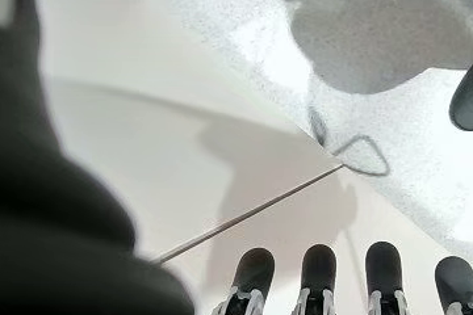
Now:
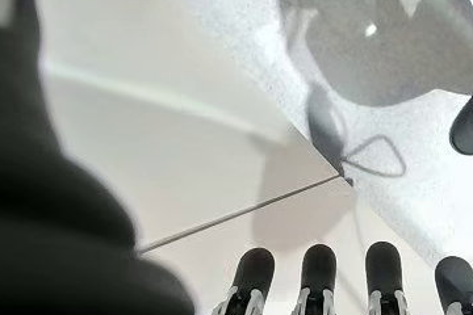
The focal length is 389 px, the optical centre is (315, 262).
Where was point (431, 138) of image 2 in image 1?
[430, 118]
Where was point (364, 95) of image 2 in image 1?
[358, 82]
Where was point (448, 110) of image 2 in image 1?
[444, 88]
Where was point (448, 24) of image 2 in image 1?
[436, 0]
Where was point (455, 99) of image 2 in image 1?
[450, 76]
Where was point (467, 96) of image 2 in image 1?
[462, 71]
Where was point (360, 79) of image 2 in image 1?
[352, 66]
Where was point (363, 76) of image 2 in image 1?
[354, 63]
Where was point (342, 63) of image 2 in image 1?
[332, 52]
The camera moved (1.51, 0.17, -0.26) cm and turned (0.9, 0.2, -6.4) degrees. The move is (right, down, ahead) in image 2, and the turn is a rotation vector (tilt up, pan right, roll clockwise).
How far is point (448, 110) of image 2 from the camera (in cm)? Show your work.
Match in image 1: (444, 88)
Lens distortion: small
Corrected for the turn = (444, 88) rotated by (-0.9, -0.2, 6.4) degrees = (460, 111)
Parallax in x = 460 - 448 = 12 px
Pixels from centre = 460 - 315 = 145 px
Depth = (focal length · move right - pixels from centre · move ahead) / parallax = (389 · 1.51 - 145 · (-0.26)) / 12 = (587.39 - (-37.7)) / 12 = 625.09 / 12 = 52.1 cm
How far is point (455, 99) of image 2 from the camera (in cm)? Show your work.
Match in image 1: (450, 76)
Lens distortion: small
Corrected for the turn = (450, 76) rotated by (-0.9, -0.2, 6.4) degrees = (467, 100)
Parallax in x = 467 - 455 = 12 px
Pixels from centre = 467 - 315 = 152 px
Depth = (focal length · move right - pixels from centre · move ahead) / parallax = (389 · 1.51 - 152 · (-0.26)) / 12 = (587.39 - (-39.52)) / 12 = 626.91 / 12 = 52.2 cm
